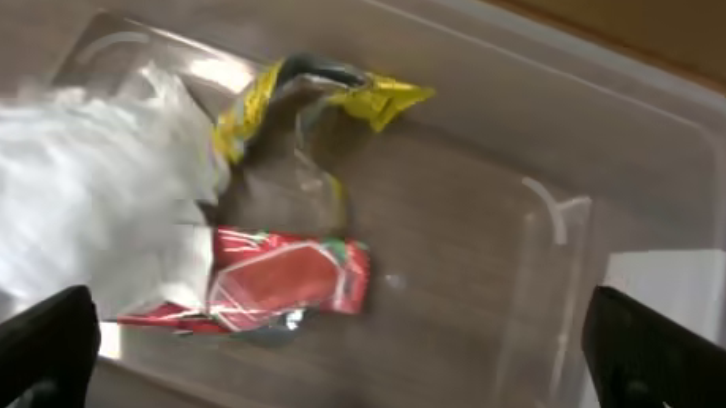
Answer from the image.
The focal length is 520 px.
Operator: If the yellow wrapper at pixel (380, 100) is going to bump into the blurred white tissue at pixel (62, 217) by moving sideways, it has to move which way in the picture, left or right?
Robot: Left.
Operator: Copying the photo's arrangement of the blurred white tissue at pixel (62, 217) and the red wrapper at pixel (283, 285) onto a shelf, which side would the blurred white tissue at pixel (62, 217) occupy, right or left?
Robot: Left.
